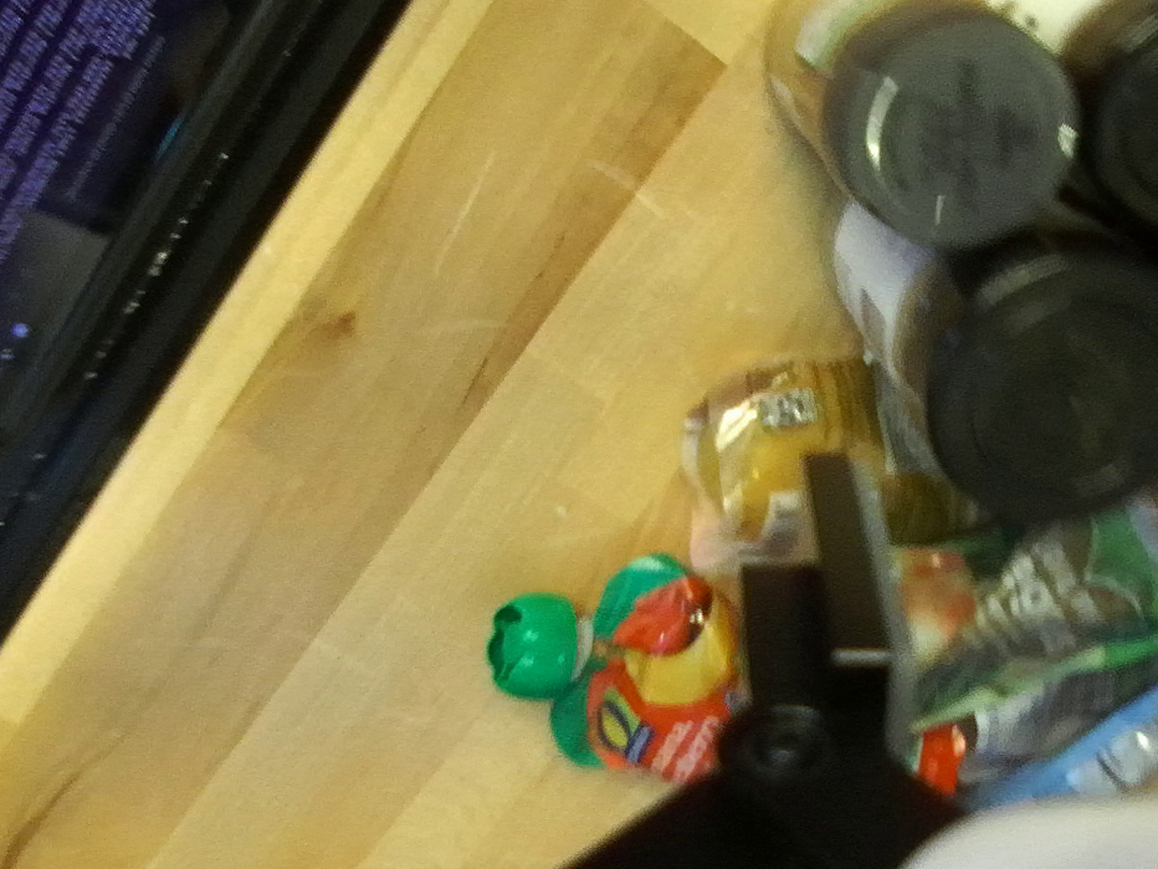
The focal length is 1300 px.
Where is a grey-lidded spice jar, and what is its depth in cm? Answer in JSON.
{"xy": [926, 96], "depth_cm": 23.1}
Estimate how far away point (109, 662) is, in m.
0.389
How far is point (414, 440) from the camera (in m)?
0.369
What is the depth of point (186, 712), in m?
0.399
